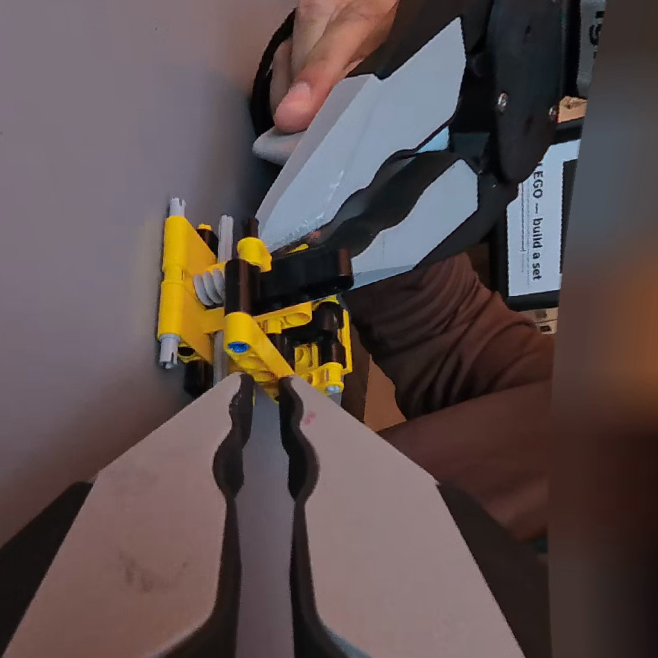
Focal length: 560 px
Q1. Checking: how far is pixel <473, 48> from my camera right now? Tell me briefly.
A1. 0.216 m.

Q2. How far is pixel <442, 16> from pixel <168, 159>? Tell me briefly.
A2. About 0.093 m apart.

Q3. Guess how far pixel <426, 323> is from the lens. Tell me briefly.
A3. Close to 0.441 m.

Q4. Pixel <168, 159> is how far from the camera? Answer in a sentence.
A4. It's roughly 0.186 m from the lens.

